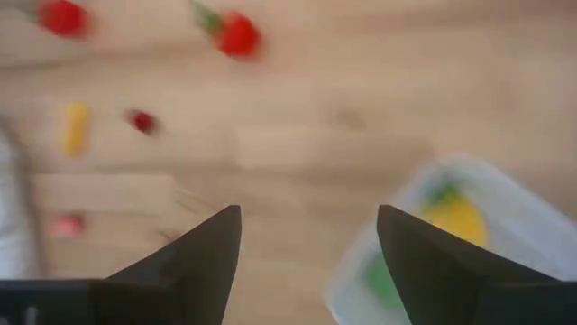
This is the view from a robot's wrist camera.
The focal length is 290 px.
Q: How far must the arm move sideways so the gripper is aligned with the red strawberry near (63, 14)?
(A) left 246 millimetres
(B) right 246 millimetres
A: A
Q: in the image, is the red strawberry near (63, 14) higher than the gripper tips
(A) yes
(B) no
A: A
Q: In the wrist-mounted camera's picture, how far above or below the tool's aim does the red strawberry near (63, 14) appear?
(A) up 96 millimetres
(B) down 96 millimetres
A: A
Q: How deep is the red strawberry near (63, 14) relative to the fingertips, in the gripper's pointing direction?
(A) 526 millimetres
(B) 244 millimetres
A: B
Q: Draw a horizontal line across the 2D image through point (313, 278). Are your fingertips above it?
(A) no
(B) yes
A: B
